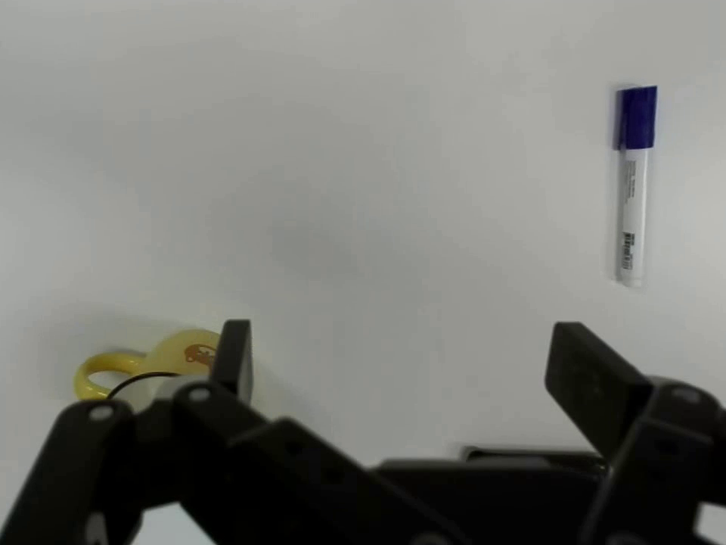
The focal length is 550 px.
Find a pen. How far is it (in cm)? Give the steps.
Location: (634, 190)
Endpoints: (627, 285), (639, 87)
Size in pixels = sqrt((639 - 627)^2 + (285 - 87)^2) = 198 px
True size ≈ 13.0 cm
Depth = focal length * true size / size in pixels = 550 * 13.0 / 198 = 36.1 cm
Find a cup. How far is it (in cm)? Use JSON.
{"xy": [171, 353], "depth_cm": 38.6}
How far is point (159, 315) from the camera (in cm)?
42.8
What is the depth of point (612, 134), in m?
0.364
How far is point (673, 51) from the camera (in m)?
0.347
